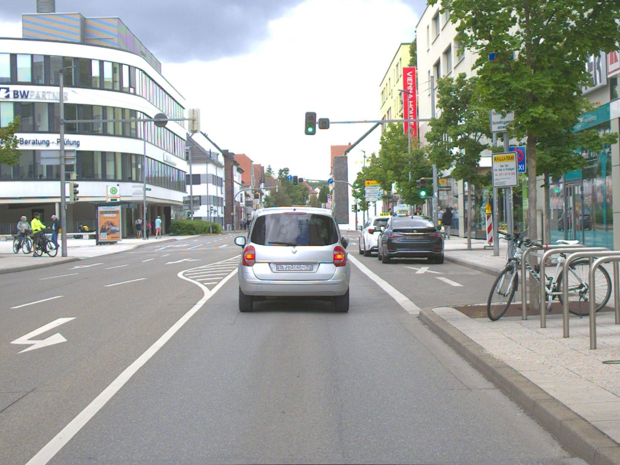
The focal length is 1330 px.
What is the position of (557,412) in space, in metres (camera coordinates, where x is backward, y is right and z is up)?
(-9.28, 1.73, -1.25)

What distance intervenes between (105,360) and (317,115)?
4683 cm

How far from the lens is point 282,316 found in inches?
751

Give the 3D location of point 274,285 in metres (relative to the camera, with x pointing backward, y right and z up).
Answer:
(-18.82, -0.50, -0.75)

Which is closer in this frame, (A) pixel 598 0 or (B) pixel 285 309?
(A) pixel 598 0

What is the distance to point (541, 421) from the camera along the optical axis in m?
9.63

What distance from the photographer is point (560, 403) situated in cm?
970

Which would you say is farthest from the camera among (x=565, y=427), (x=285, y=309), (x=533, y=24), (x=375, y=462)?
(x=285, y=309)

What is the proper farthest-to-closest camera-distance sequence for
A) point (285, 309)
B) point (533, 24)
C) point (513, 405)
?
point (285, 309), point (533, 24), point (513, 405)

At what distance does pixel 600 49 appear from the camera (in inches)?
676

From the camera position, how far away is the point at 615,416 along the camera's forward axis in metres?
9.01

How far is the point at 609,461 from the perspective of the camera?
7.63m

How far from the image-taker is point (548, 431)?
9218 mm

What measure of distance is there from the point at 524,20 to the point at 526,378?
8.07 m

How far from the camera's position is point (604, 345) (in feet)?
41.6

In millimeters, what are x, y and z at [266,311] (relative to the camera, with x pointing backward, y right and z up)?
(-20081, -653, -1191)

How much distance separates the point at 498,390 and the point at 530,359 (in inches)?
50.3

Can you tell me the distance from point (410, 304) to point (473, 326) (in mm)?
5541

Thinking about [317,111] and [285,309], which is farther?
[317,111]

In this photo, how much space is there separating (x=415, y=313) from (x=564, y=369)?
8234 millimetres

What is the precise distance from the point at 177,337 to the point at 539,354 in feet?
15.8

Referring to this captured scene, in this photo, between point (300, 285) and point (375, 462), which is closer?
point (375, 462)

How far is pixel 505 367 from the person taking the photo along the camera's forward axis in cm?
1199
